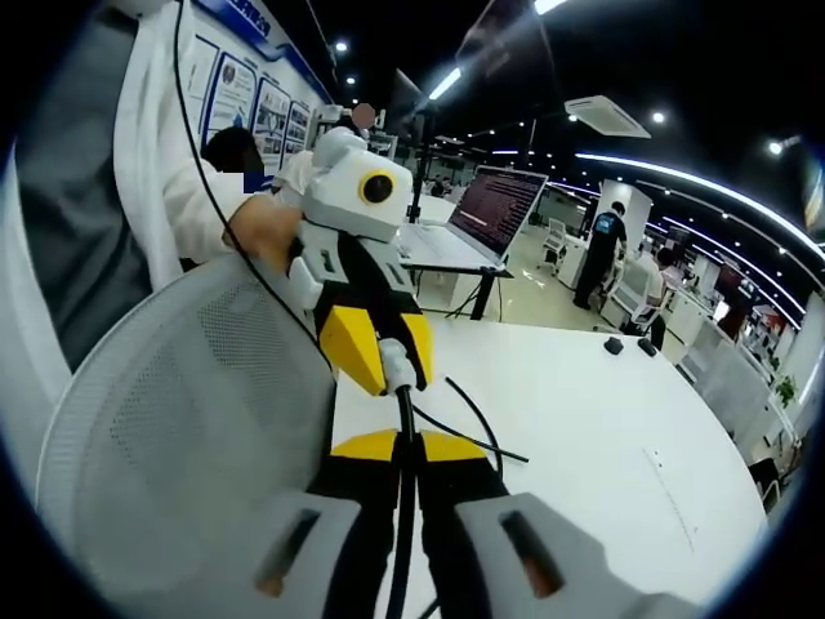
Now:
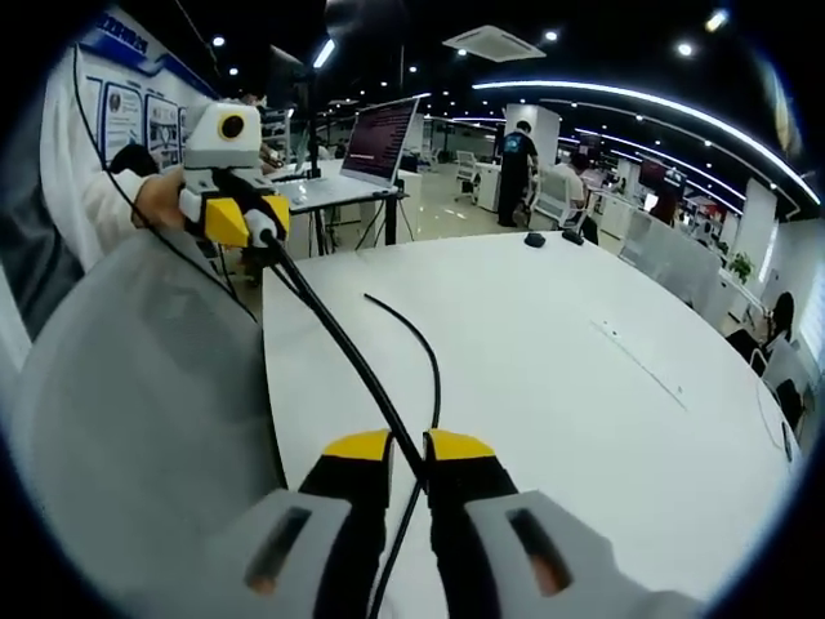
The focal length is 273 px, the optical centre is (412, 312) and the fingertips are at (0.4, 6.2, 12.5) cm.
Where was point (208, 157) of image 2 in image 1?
[338, 216]
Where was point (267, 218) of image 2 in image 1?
[407, 360]
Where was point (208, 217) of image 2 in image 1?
[327, 331]
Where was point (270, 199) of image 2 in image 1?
[411, 321]
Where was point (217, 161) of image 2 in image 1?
[347, 224]
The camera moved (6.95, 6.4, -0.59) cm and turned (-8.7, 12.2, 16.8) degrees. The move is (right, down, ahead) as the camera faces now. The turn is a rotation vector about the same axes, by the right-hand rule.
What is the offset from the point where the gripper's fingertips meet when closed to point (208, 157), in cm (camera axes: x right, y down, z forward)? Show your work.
In image 1: (338, 216)
Lens distortion: too large to triangulate
Depth ≈ 15.7 cm
Right of the camera ≈ -17.8 cm
Down from the camera ≈ -13.4 cm
From the fingertips = (right, down, depth) - fingertips = (-17.8, -13.4, 15.7) - (0.4, 6.2, 12.5) = (-18.2, -19.6, 3.2) cm
Is that point where the fingertips would close? no
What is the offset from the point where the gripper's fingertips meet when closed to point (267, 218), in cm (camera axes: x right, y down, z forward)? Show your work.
In image 1: (407, 360)
Lens distortion: too large to triangulate
Depth ≈ 15.2 cm
Right of the camera ≈ -9.5 cm
Down from the camera ≈ -6.1 cm
From the fingertips = (right, down, depth) - fingertips = (-9.5, -6.1, 15.2) - (0.4, 6.2, 12.5) = (-9.9, -12.3, 2.7) cm
Is that point where the fingertips would close? no
